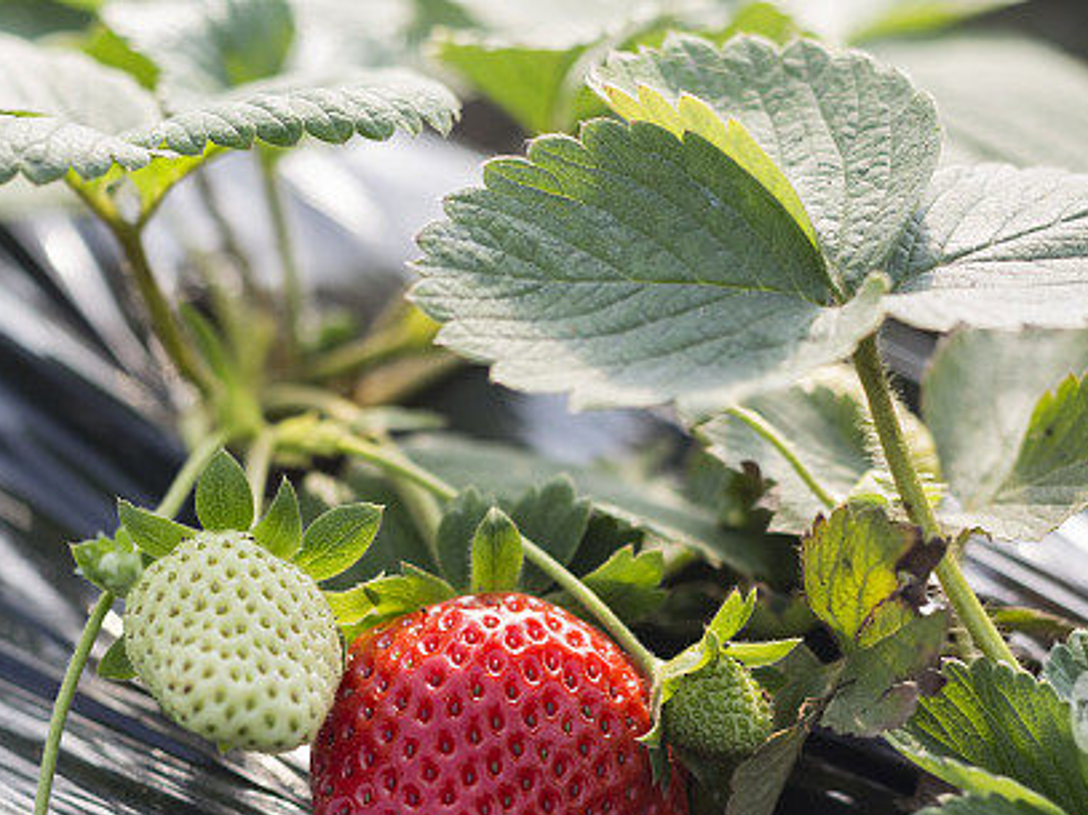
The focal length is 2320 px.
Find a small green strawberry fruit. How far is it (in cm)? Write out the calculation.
Location: (233, 642)
Edge pixels: (156, 562), (316, 730)
Size in the image = sqrt((316 - 156)**2 + (730 - 562)**2) = 232 px
Physical size ~ 2.2 cm
Distance = focal length * physical size / size in the image = 2320 * 2.2 / 232 = 22.0 cm
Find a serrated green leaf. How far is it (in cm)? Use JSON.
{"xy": [44, 116], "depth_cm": 23.5}
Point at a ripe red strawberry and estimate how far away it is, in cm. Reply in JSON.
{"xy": [503, 784], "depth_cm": 23.2}
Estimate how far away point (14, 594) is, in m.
0.281
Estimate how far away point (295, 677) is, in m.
0.221
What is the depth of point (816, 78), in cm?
23.5
